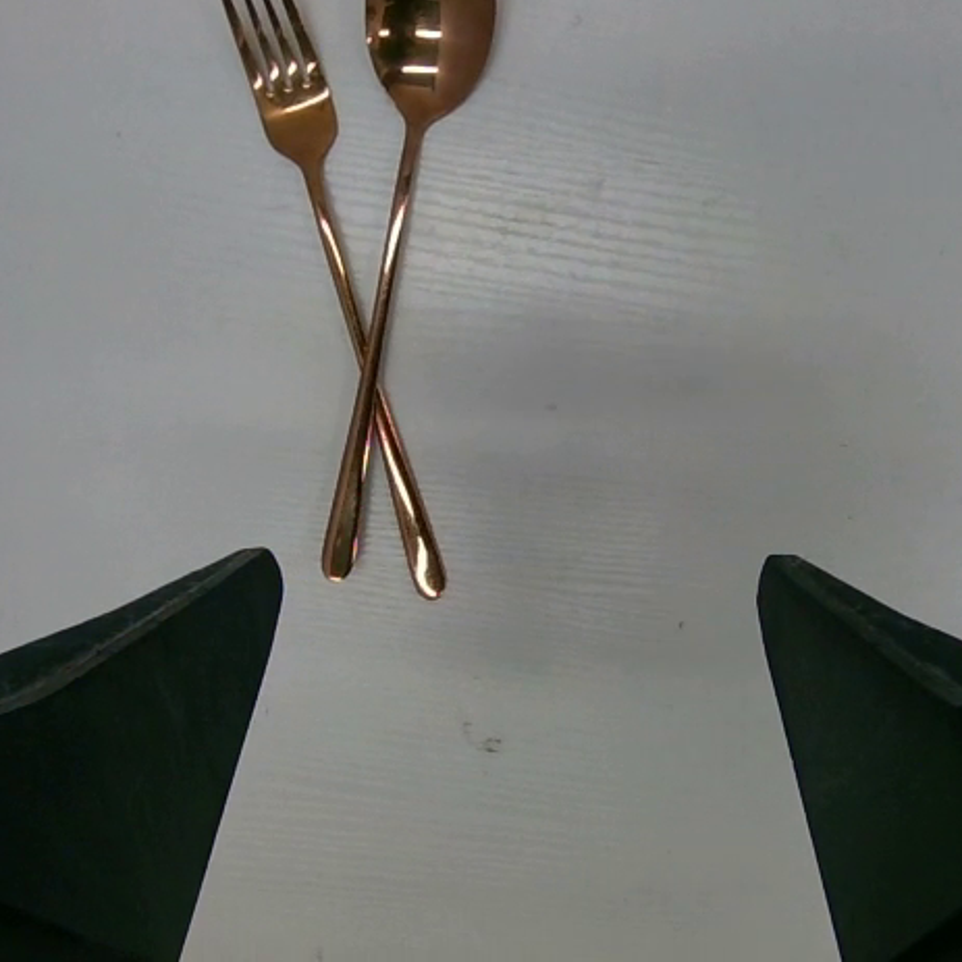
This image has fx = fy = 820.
From the camera's view, which way should the gripper move to get away from the fork located at (296, 104): left or right?
right
If the gripper moved sideways into the fork located at (296, 104), which side of the gripper, left or right, would trail behind the contact, as the camera sees it?
right
